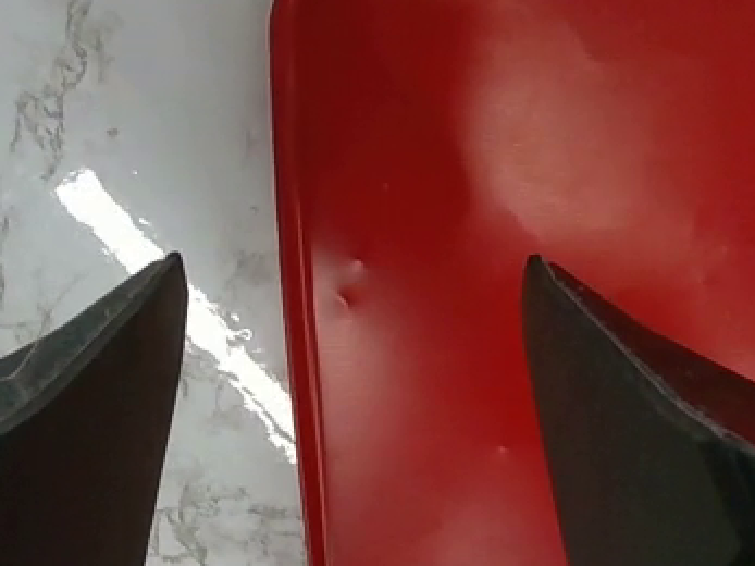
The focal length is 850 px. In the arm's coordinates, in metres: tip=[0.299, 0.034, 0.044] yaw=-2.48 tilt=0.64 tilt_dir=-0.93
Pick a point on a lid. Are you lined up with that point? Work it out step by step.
Lid: at (714, 183)
Going straight down, the gripper lands at: (349, 227)
Gap right in the picture ≈ 0.078 m
Gap up in the picture ≈ 0.008 m
Picture right, in the arm's axes = (cos(yaw), sin(yaw)) = (cos(-2.48), sin(-2.48)) = (-0.789, -0.614)
Picture up, in the arm's axes = (-sin(yaw), cos(yaw)) = (0.614, -0.789)
Move = gap right · picture right + gap up · picture up = 0.078 · (-0.789, -0.614) + 0.008 · (0.614, -0.789) = (-0.057, -0.054) m
Goal = tip + move = (0.299, 0.034) + (-0.057, -0.054) = (0.242, -0.020) m
Length of the move = √((-0.057)² + (-0.054)²) = 0.079 m
Lined up (within 0.02 m)? 0.079 ≥ 0.02, so no
